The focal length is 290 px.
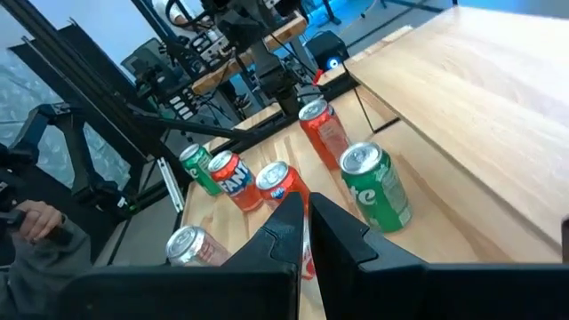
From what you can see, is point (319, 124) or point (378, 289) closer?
point (378, 289)

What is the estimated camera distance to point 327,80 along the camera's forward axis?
663 millimetres

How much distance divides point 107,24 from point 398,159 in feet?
8.43

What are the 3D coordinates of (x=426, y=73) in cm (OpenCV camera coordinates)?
(14.4, -8.5, 28.8)

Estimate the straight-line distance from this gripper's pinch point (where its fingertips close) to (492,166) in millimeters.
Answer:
156

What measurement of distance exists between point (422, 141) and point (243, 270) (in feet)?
1.42

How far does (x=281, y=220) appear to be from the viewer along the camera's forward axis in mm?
81

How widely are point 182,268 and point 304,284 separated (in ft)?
1.19

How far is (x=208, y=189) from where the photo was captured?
22.74 inches

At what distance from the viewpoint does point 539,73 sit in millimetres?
220

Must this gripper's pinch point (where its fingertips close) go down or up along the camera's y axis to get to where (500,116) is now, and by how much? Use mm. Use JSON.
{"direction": "up", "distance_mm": 50}

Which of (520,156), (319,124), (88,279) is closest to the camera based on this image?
(88,279)

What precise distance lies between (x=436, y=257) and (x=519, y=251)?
0.07 metres

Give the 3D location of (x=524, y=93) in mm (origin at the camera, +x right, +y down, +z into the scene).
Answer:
(183, -48, 215)

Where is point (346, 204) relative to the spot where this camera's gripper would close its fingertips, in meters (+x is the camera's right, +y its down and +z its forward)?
(0.080, 0.048, 0.305)

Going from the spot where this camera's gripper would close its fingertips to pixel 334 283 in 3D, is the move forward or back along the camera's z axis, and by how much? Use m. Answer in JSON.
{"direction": "back", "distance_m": 0.036}

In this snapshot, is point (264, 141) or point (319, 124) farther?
point (264, 141)

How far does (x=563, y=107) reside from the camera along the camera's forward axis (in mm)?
193

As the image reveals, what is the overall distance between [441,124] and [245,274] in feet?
0.81

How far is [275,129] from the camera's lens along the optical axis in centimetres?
63.4

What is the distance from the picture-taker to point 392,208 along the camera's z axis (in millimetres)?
321

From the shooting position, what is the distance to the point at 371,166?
28.8 cm

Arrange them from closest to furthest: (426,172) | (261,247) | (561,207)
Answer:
(261,247) < (561,207) < (426,172)

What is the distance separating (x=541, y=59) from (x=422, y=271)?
11.20 inches

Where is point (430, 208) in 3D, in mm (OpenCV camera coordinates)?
(179, 62, 347)

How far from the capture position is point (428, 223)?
33.7 centimetres

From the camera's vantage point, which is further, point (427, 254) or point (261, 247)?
point (427, 254)
